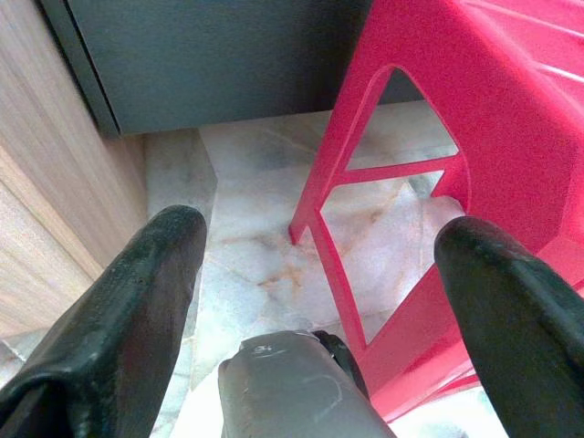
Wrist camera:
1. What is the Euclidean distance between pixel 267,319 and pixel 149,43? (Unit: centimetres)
around 40.8 centimeters
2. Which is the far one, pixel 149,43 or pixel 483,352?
pixel 149,43
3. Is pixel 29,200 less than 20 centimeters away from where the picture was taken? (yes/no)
no
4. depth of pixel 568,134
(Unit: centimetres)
around 16.8 centimeters
